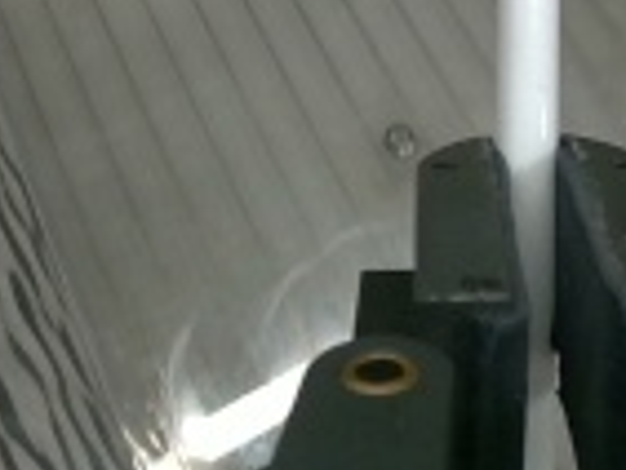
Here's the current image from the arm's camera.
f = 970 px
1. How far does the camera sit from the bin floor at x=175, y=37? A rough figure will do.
Approximately 22 cm.
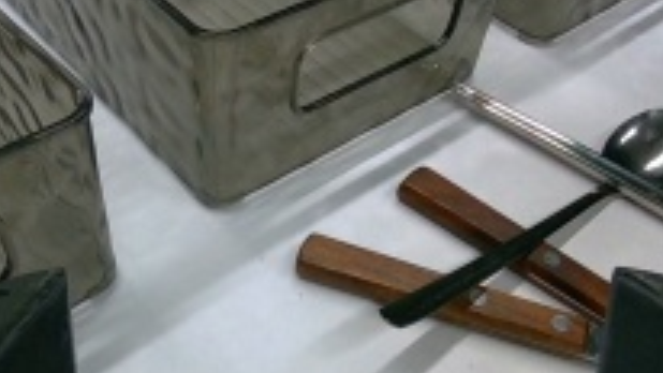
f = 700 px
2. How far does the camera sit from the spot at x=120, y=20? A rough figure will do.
Approximately 25 cm.
